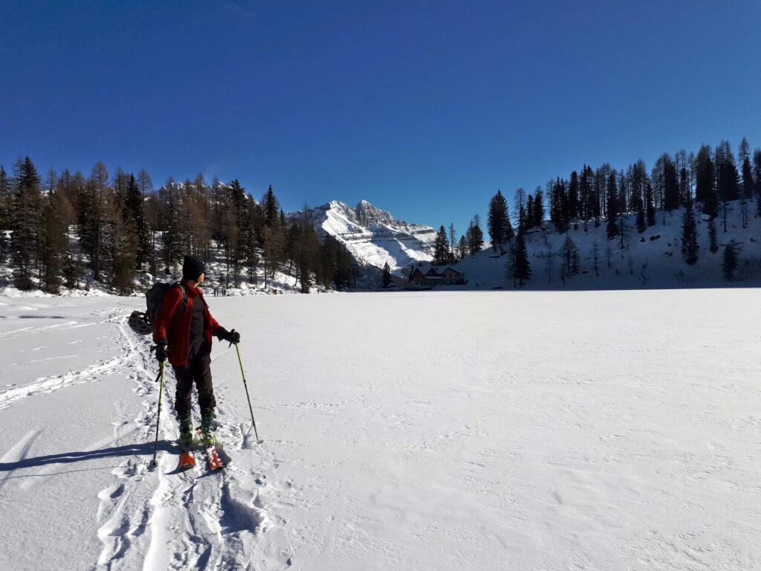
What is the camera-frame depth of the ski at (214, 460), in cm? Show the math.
Opposite edges: (209, 447), (217, 471)
Actual span across the view: about 24.2 cm
Span in pixels = sqrt((217 - 209)^2 + (471 - 447)^2) = 25 px
Focal length: about 360 px
Distance = focal length * actual span / span in pixels = 360 * 24.2 / 25 = 348.5 cm
